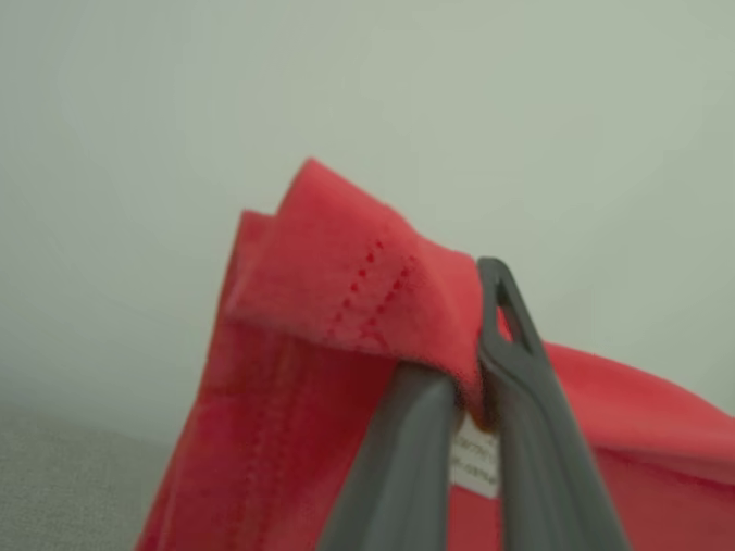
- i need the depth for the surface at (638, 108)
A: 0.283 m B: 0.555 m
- B: 0.555 m
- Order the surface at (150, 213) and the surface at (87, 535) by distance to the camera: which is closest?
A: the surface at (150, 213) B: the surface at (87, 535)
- B: the surface at (87, 535)
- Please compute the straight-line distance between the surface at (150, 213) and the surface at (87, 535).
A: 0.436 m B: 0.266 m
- B: 0.266 m
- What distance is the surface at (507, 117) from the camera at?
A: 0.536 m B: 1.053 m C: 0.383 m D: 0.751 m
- A: 0.536 m
